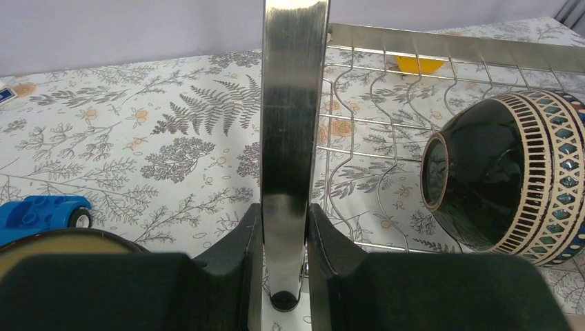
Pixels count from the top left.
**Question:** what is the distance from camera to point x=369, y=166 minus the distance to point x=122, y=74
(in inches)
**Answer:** -3.1

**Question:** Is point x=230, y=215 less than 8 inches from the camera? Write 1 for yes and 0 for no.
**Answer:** 0

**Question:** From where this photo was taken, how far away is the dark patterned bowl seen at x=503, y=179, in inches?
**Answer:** 6.2

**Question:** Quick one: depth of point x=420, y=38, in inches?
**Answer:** 12.6

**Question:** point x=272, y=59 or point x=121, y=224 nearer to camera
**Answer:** point x=272, y=59

